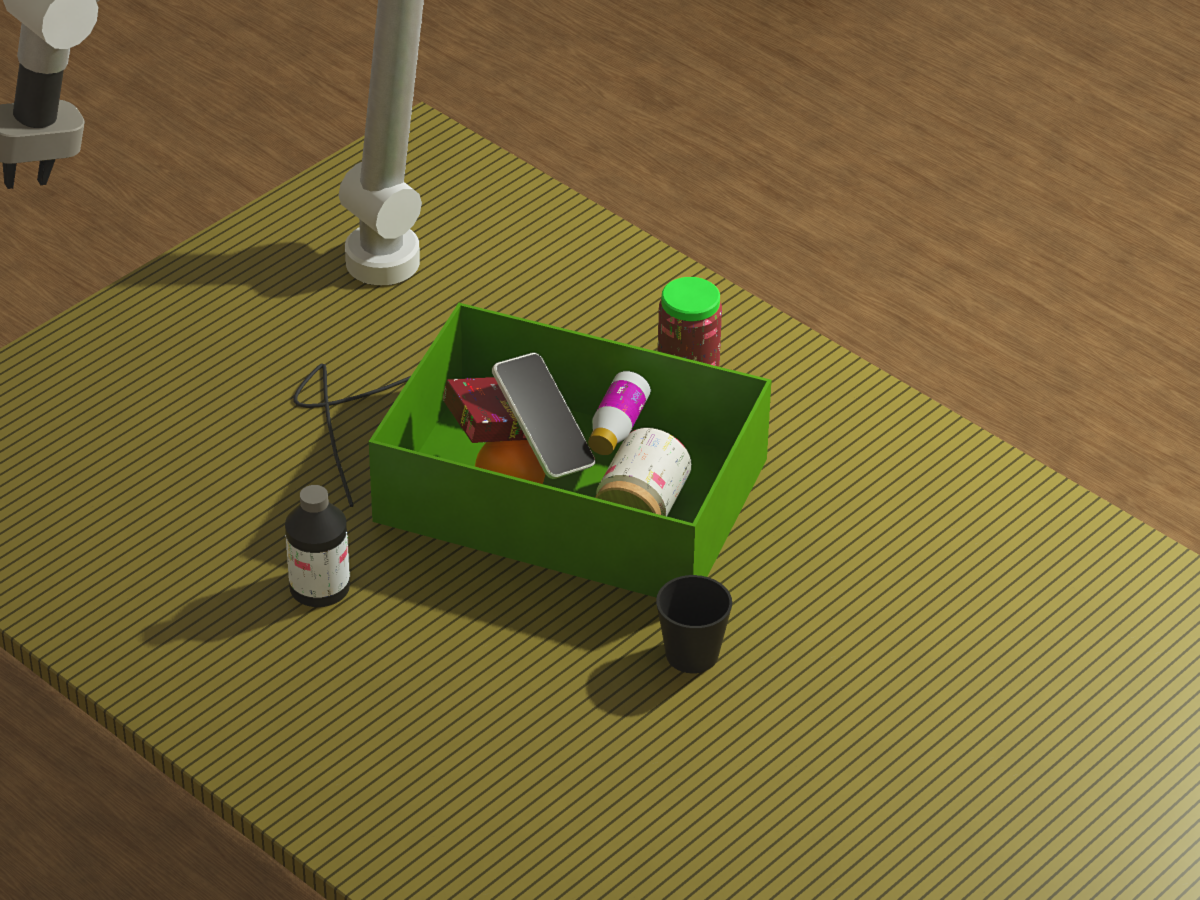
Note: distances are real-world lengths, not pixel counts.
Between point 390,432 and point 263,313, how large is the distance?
37.7 centimetres

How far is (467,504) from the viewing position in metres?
3.631

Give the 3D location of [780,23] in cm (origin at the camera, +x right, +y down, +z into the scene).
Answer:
(32.8, -77.5, 599.5)

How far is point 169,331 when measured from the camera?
12.961 feet

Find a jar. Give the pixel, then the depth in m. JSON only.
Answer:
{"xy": [690, 320], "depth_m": 3.822}

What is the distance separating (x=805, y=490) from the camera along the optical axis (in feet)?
12.305

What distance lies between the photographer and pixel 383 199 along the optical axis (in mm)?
3937

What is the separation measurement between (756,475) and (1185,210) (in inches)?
80.78

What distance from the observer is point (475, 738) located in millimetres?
3457

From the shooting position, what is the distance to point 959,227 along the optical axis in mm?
5549

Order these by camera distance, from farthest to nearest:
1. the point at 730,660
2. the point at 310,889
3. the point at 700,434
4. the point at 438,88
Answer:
the point at 438,88 → the point at 310,889 → the point at 700,434 → the point at 730,660

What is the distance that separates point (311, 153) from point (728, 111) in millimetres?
735

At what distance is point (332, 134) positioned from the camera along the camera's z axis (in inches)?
225.49

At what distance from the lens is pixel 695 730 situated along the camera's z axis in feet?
11.379

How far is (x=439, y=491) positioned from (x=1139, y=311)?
2.064 metres

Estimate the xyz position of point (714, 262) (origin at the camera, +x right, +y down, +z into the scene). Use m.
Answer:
(0.190, -0.311, 5.471)

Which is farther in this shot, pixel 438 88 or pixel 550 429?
pixel 438 88

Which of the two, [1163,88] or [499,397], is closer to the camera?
[499,397]
